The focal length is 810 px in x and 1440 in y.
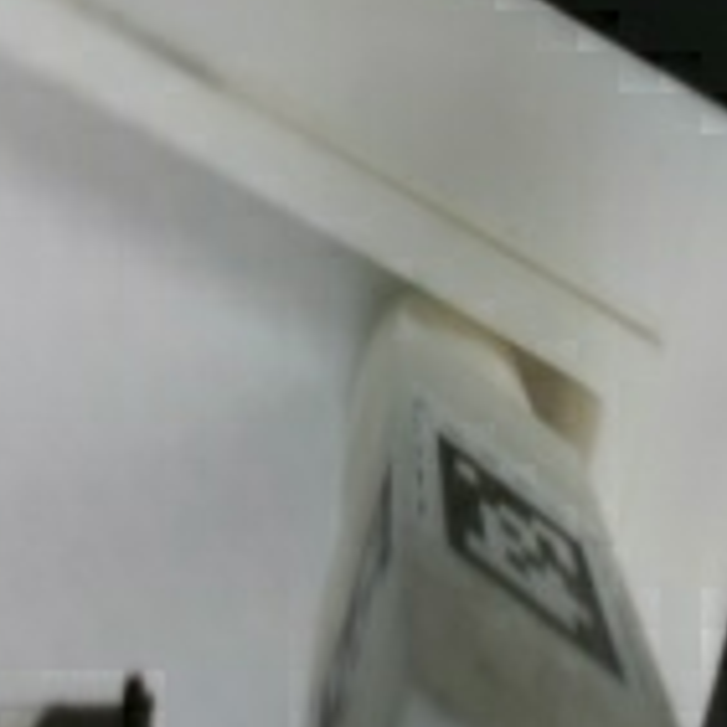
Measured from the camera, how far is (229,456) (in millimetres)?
151

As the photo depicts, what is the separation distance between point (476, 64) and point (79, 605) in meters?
0.09

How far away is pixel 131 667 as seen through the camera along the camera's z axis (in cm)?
15.7

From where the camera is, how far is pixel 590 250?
0.12 meters

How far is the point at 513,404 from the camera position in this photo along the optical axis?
4.94 inches

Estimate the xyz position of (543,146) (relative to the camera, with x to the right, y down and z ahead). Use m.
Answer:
(0.026, -0.018, 0.116)

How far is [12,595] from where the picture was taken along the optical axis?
0.508ft

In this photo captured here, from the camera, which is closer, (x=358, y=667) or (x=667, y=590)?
(x=358, y=667)

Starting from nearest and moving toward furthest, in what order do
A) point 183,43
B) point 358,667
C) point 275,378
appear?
point 358,667 → point 183,43 → point 275,378

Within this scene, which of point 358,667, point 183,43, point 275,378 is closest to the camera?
point 358,667

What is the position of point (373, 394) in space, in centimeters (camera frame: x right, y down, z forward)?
(0.2, 0.3, 12.7)

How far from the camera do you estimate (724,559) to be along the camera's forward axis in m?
0.12

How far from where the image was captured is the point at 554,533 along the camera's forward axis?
99mm

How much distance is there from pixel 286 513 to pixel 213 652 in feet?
0.07

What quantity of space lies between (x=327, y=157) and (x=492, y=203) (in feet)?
0.08

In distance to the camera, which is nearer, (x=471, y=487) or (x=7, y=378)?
(x=471, y=487)

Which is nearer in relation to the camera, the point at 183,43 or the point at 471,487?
the point at 471,487

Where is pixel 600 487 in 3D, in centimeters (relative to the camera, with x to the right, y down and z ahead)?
(3.7, 1.1, 12.4)

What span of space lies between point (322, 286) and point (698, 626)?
0.231 ft

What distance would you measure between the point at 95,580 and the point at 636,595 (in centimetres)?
9.6

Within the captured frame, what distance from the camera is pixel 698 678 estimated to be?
12.7 cm

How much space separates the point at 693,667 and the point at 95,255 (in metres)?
0.11

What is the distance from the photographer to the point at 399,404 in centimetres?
10.6
